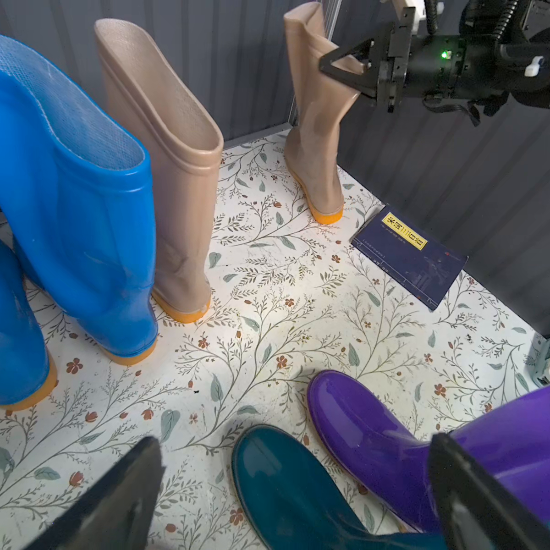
A guess about which side of the bright blue rain boot at pixel (65, 167) the glossy dark teal rubber boot at pixel (300, 514) is on turned out correct. Which side was guessed, right or left? Format: JSON

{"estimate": "right"}

If the arm picks up the wall-side beige boot at pixel (153, 106) and sets it down on the glossy dark teal rubber boot at pixel (300, 514), is its sideways motion in the image rightward? Format: JSON

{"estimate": "yes"}

A list sorted from nearest to farthest from the camera puts the bright blue rain boot at pixel (65, 167) before the glossy dark teal rubber boot at pixel (300, 514). Is that order correct or wrong? Format: JSON

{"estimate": "correct"}

Of the wall-side beige boot at pixel (153, 106) and the bright blue rain boot at pixel (65, 167), how many sit further left in the photo than the bright blue rain boot at pixel (65, 167): none or one? Format: JSON

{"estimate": "none"}

Reading the photo row by row from the bottom, which of the wall-side beige boot at pixel (153, 106) or the glossy dark teal rubber boot at pixel (300, 514) would you reach first? Format: JSON

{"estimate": "the glossy dark teal rubber boot"}

Suppose the picture is drawn on a screen starting at its bottom row. Which shows up first, the wall-side beige boot at pixel (153, 106) or the glossy dark teal rubber boot at pixel (300, 514)? Format: JSON

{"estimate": "the glossy dark teal rubber boot"}

